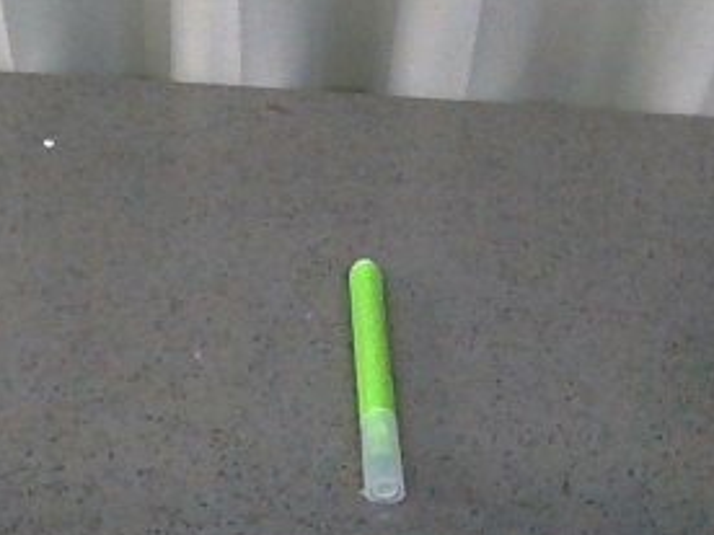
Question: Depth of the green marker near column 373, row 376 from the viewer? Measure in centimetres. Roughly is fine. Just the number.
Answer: 45

